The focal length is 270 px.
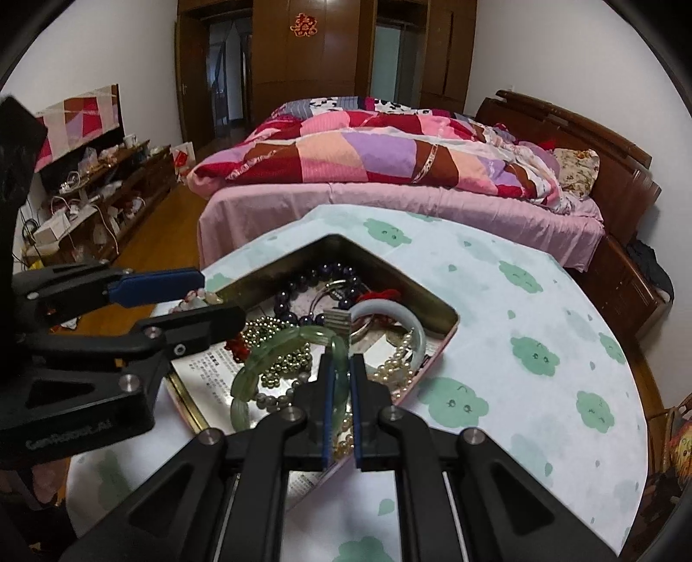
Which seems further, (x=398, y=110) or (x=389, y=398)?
(x=398, y=110)

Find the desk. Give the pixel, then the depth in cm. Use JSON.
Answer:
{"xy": [541, 303], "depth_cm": 25.8}

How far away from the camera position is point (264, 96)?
7.657 ft

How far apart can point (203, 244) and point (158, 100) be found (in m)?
2.461

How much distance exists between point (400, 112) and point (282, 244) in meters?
1.937

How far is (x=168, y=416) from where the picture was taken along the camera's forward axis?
15.6 cm

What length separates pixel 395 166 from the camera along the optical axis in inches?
30.94

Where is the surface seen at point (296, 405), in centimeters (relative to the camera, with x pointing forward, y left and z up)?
(8.6, 1.4, -3.9)

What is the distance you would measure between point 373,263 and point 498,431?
7.38 inches

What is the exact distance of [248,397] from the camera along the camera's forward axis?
12.0 centimetres

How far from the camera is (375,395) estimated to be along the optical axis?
0.090 metres

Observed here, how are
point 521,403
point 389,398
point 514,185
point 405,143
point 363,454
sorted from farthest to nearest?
point 514,185 → point 405,143 → point 521,403 → point 389,398 → point 363,454

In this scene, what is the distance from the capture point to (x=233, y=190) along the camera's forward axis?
2.458 ft

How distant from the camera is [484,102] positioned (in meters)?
1.885

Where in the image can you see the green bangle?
[277, 352]

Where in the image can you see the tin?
(448, 335)

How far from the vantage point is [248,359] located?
0.124 metres

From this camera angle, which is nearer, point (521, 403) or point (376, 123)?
point (521, 403)

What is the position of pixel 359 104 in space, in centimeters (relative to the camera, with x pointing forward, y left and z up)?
(157.3, -16.1, 139.4)

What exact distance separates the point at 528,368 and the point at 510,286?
0.369 feet

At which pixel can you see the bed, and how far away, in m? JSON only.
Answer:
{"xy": [389, 199], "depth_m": 0.789}
